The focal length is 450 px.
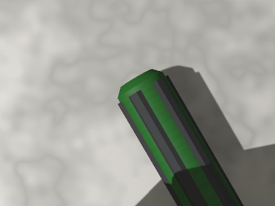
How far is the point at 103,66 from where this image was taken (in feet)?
0.601

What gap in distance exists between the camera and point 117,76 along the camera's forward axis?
0.183 m

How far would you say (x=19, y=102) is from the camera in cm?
18.3

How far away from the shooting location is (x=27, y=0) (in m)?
0.184

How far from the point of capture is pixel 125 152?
18.2cm

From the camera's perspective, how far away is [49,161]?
0.598 ft

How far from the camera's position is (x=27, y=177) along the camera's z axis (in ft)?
0.597

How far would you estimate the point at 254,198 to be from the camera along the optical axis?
182mm
